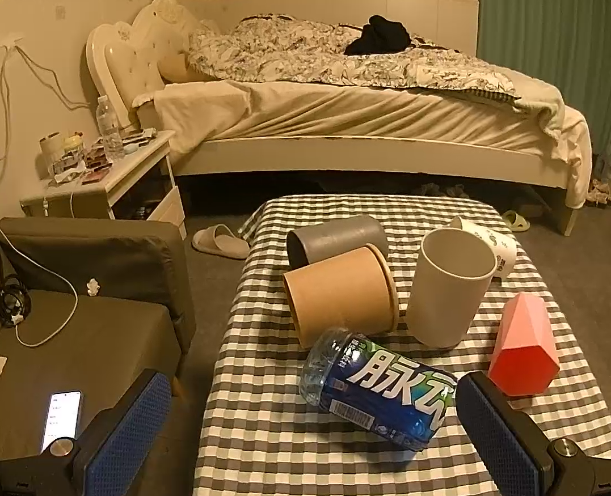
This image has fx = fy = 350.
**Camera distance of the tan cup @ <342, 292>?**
0.292 m

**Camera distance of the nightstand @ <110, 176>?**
0.863 m

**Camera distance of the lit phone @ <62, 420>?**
0.427 m

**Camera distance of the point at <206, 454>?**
0.237 m

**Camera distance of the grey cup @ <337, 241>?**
0.365 m

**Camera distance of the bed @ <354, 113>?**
1.210 m

